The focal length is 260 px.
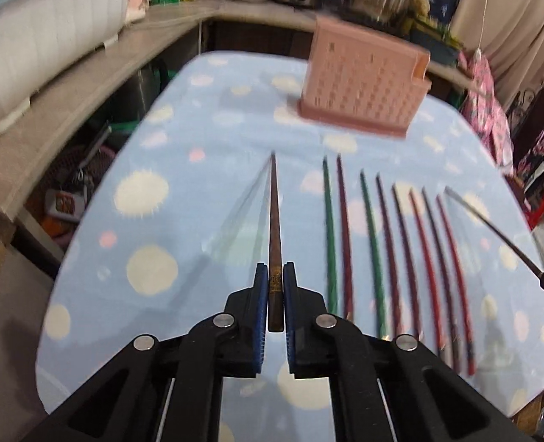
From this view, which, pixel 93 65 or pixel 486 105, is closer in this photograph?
pixel 93 65

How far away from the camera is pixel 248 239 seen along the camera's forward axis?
24.0cm

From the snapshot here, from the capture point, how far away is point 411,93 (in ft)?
1.01

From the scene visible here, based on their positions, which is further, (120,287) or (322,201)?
(322,201)

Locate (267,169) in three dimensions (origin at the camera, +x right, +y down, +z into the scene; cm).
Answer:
(-0.5, -5.9, 29.2)

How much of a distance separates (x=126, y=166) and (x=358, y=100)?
0.32m

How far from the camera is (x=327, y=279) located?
0.745 feet

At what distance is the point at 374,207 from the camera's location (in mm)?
281

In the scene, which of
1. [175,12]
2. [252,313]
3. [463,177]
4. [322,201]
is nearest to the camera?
[252,313]

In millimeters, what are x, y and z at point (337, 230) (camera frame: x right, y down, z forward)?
(66, 10, 258)

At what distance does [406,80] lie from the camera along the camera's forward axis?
290 millimetres

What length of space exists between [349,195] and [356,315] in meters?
0.14

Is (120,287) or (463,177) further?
(463,177)

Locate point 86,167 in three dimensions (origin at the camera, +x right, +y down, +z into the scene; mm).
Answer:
(-464, -125, 521)

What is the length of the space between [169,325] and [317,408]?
134mm

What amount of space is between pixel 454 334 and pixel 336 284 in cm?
14.6

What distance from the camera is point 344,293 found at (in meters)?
0.22

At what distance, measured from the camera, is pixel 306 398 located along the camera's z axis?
0.547 feet

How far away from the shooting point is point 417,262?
0.813ft

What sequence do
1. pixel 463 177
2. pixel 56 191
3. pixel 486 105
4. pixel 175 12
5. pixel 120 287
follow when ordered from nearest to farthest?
pixel 120 287
pixel 463 177
pixel 56 191
pixel 175 12
pixel 486 105

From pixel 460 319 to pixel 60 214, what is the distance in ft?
2.28

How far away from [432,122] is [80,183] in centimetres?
82.2

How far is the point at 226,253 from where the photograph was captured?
9.02 inches
